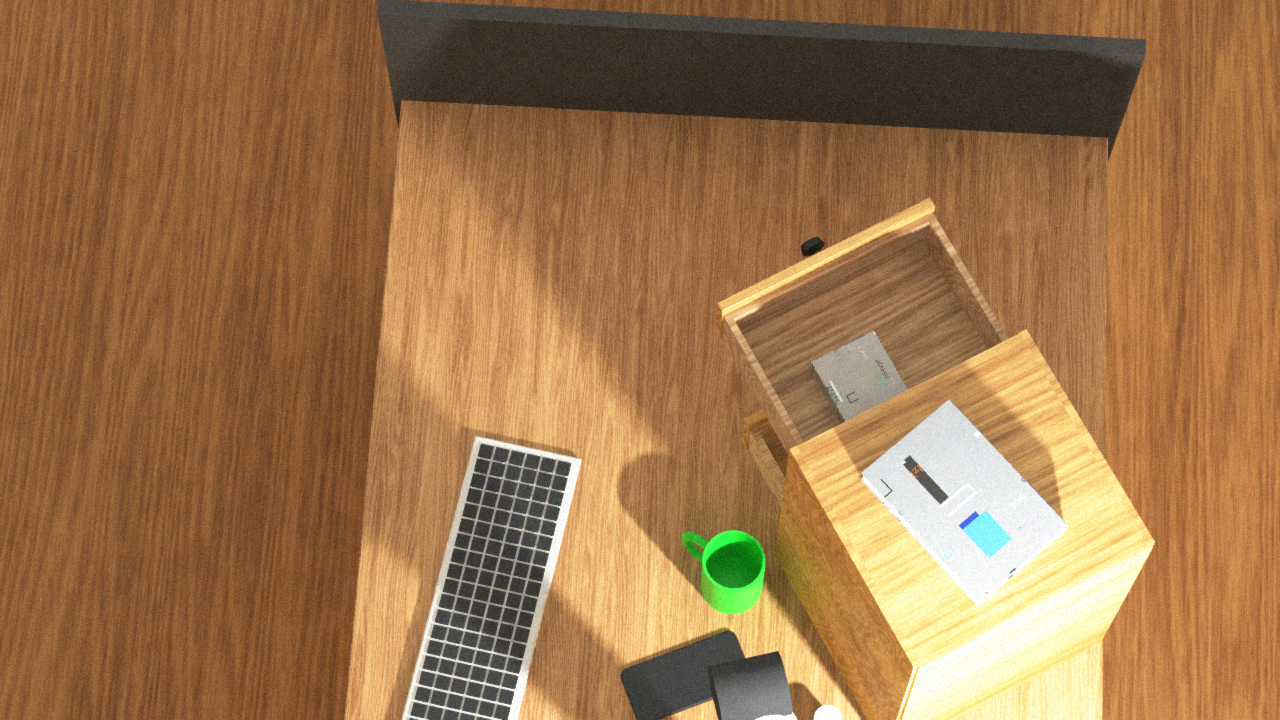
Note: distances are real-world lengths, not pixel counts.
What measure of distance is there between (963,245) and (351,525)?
3.403 ft

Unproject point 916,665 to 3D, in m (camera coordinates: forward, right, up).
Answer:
(3.260, 0.286, -0.317)

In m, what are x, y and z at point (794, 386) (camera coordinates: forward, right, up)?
(3.465, 0.170, -0.029)

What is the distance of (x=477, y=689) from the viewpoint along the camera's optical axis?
365.2 centimetres

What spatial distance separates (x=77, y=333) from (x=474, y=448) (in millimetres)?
970

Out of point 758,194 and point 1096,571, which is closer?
point 1096,571

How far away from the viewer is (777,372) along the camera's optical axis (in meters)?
3.471

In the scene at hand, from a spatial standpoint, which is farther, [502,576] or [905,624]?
[502,576]

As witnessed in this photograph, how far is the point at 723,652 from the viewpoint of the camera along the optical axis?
3.675 metres

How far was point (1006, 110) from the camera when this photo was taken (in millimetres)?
3842

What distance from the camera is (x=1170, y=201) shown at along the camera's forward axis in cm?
456.1

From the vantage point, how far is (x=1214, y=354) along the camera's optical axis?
4482mm

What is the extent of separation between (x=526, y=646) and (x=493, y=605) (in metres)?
0.062

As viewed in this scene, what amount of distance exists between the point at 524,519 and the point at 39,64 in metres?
1.338

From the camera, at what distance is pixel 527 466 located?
3742 millimetres

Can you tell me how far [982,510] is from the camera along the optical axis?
3293 mm

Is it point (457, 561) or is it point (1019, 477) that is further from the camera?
point (457, 561)
